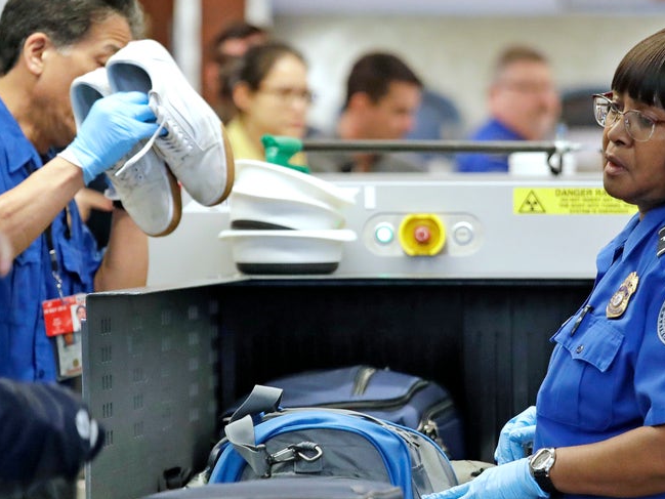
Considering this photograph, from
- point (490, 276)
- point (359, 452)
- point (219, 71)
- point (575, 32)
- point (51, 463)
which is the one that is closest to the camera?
point (51, 463)

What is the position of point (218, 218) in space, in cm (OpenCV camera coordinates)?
(-23, -6, 554)

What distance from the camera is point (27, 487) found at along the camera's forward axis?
2875 millimetres

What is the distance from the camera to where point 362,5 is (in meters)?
16.0

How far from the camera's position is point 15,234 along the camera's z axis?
441 cm

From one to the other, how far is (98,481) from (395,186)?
52.3 inches

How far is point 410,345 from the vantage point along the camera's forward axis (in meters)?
5.52

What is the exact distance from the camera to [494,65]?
633 inches

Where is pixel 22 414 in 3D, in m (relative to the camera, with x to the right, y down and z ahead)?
(-0.32, 0.17, 2.83)

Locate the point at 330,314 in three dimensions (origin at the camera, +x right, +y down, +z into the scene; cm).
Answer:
(0, 13, 554)

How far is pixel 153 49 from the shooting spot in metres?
4.70

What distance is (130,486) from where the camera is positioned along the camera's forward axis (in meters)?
4.46

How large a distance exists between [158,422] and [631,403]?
51.0 inches

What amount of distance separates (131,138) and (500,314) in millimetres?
1167

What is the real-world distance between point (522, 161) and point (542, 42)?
29.6 feet

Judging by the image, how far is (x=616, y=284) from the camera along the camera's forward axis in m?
3.78

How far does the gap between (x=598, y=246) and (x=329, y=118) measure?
1113 cm

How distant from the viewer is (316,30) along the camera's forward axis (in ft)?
52.9

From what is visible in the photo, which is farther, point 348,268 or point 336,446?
point 348,268

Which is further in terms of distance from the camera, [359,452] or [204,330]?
[204,330]

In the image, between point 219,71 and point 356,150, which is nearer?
point 356,150

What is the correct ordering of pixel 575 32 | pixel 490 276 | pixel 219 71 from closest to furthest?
pixel 490 276, pixel 219 71, pixel 575 32

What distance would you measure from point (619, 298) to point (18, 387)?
1046 mm
